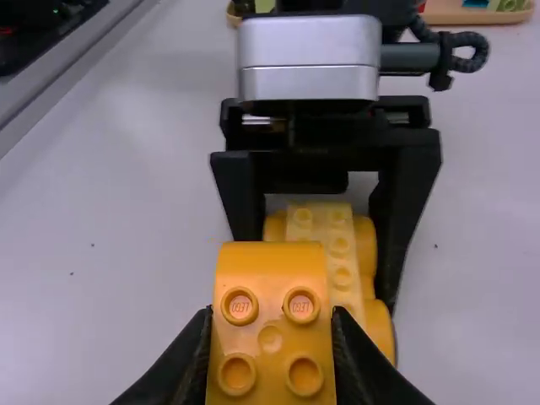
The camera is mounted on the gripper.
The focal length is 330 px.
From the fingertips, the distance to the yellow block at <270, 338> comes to 0.8 cm.
